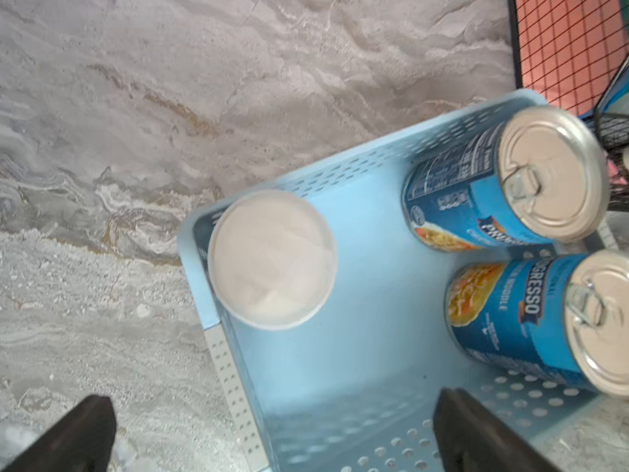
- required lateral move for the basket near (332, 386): right
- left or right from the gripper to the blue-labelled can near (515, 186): right
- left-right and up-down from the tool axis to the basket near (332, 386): right by 4.6cm, down by 16.1cm
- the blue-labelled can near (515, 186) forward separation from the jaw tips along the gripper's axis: 13.1cm
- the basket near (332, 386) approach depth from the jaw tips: 12.6cm
